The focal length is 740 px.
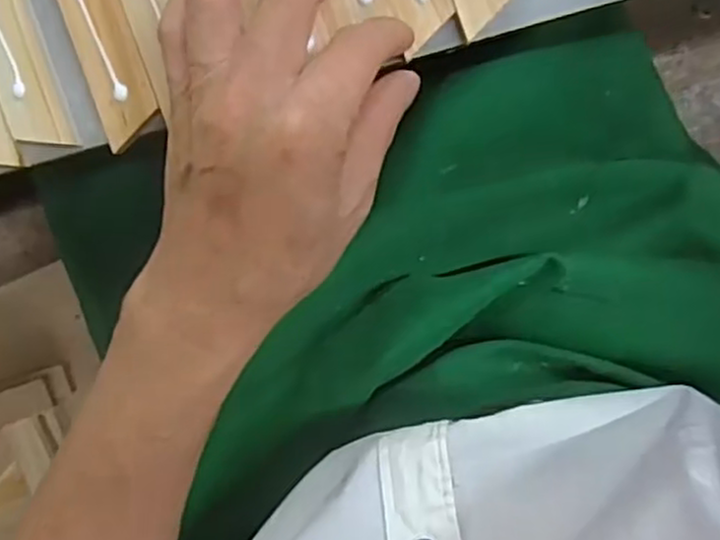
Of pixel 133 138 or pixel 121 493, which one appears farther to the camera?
pixel 133 138

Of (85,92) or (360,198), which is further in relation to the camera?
(85,92)

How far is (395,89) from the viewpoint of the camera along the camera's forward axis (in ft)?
0.91

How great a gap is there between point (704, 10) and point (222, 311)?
890 mm

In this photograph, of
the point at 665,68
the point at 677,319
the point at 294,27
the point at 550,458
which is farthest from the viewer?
the point at 665,68

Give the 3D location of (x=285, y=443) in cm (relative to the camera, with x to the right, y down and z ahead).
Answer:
(-3.8, 8.5, 37.2)

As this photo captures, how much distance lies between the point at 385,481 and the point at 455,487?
0.03 metres

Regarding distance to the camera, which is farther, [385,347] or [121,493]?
[385,347]

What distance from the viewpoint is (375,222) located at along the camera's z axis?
382 mm

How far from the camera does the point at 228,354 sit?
26.4 centimetres

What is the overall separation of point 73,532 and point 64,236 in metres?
0.23

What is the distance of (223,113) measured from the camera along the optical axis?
23.9cm

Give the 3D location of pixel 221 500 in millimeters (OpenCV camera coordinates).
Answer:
(-69, 113, 373)

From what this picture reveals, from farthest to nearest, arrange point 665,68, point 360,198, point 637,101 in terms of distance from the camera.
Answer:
point 665,68, point 637,101, point 360,198

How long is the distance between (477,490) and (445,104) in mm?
186

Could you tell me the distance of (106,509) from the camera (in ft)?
0.90

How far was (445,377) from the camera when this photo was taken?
0.38m

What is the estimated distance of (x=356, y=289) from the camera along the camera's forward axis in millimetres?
400

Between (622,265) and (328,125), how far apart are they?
206 millimetres

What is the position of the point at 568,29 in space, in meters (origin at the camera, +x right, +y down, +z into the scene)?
(0.113, -0.132, 0.401)

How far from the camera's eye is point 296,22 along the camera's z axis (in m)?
0.24

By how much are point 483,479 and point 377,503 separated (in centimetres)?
4.1

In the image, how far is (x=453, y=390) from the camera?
14.98 inches
